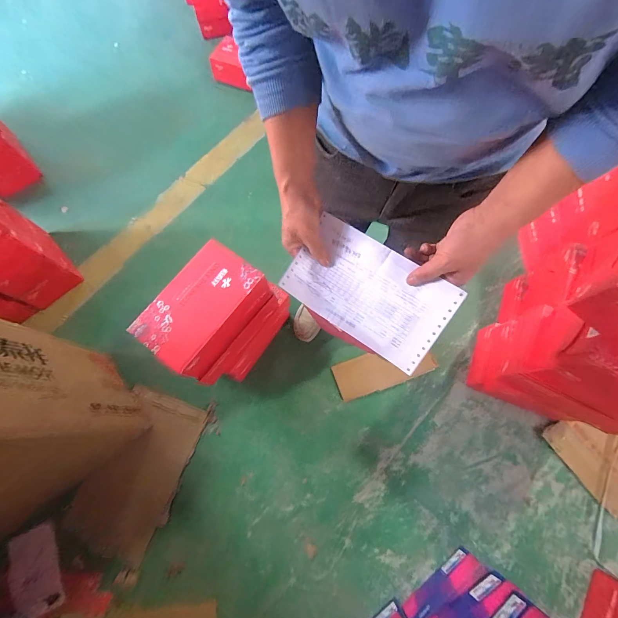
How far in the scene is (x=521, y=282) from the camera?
1172 mm

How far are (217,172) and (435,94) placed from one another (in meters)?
1.436

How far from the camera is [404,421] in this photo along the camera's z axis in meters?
1.158

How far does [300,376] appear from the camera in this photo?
1.216 metres

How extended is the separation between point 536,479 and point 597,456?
23.2 centimetres

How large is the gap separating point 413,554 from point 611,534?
0.683 m

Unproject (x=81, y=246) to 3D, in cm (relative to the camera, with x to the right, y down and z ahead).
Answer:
(-115.0, -31.4, 157.9)

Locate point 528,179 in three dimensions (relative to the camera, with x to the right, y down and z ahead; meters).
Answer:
(0.235, -0.138, 0.335)

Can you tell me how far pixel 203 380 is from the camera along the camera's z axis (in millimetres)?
896

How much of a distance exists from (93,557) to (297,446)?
768mm

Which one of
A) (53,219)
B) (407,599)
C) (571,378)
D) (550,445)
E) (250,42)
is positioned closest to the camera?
(250,42)

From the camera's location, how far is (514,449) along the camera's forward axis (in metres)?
1.125

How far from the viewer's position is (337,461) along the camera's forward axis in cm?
111.4

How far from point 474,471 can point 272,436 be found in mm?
730

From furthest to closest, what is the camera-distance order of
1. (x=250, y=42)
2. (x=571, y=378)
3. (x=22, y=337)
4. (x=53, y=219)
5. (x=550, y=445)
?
(x=53, y=219) > (x=550, y=445) > (x=22, y=337) > (x=571, y=378) > (x=250, y=42)

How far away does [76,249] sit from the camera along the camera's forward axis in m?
1.540

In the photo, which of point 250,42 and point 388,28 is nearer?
point 388,28

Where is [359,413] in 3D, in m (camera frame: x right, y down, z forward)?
(0.191, 0.396, 1.178)

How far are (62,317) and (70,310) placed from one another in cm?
5.9

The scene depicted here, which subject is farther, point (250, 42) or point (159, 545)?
point (159, 545)

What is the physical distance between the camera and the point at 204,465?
1.101 metres

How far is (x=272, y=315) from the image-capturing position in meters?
1.045

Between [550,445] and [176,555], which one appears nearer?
[176,555]
